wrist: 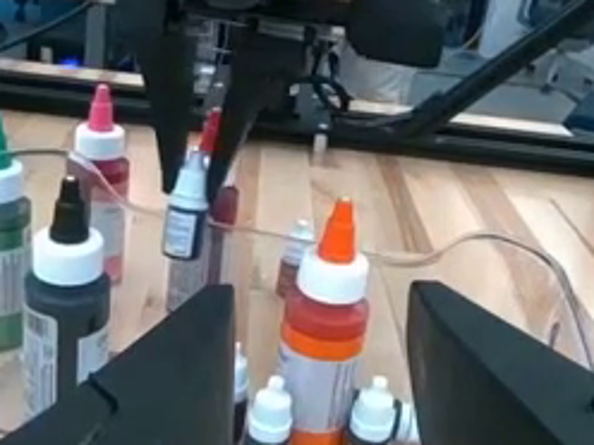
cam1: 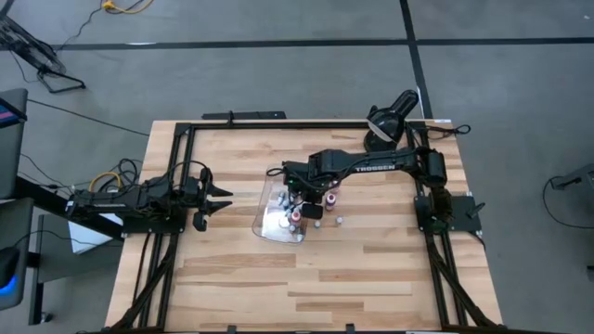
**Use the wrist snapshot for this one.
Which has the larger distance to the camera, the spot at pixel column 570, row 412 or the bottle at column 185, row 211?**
the bottle at column 185, row 211

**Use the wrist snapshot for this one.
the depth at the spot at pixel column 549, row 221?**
67.5 centimeters

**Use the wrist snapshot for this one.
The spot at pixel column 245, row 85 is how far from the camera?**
32.1 centimeters

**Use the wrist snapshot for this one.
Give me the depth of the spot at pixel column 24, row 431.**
6.5 centimeters

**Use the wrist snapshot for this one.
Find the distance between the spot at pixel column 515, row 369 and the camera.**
8.0 centimeters

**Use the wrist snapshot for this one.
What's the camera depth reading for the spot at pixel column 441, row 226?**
63.3 centimeters

